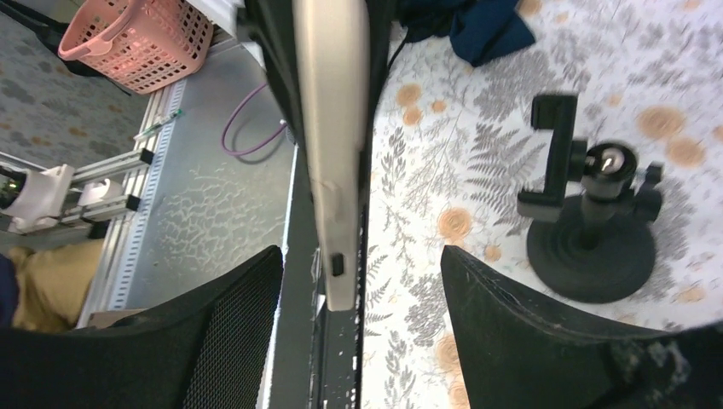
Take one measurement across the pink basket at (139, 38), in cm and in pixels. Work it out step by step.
True size ~ 30.9 cm
Opposite edges: (60, 46), (208, 46)
Size in the image = 208 - 60 = 148 px
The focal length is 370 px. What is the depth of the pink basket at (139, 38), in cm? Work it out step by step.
Depth = focal length * true size / size in the image = 370 * 30.9 / 148 = 77.2 cm
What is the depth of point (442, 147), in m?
0.487
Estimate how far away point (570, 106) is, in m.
0.215
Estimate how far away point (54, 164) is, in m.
1.725
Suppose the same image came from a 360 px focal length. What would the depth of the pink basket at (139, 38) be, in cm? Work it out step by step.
Depth = focal length * true size / size in the image = 360 * 30.9 / 148 = 75.2 cm
